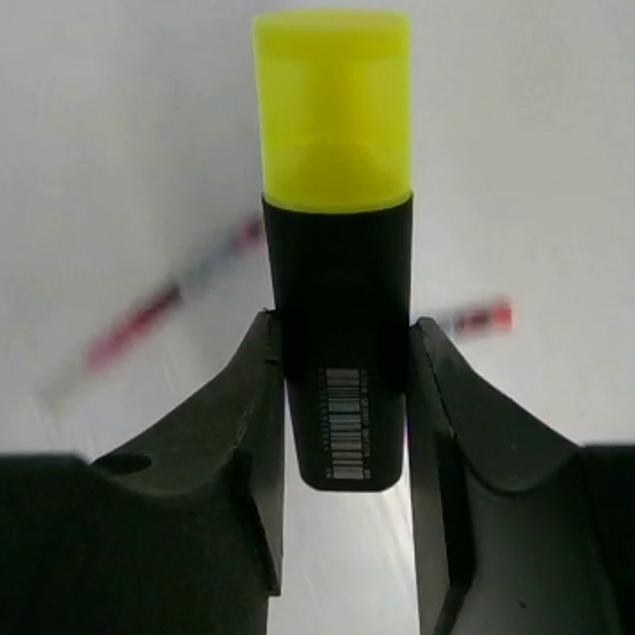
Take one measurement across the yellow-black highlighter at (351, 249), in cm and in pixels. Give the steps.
True size: about 2.5 cm
Endpoints: (268, 251), (409, 248)
Size in the image = sqrt((409 - 268)^2 + (251 - 248)^2) = 141 px
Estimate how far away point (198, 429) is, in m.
0.09
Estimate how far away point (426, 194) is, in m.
0.34
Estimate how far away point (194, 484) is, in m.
0.07
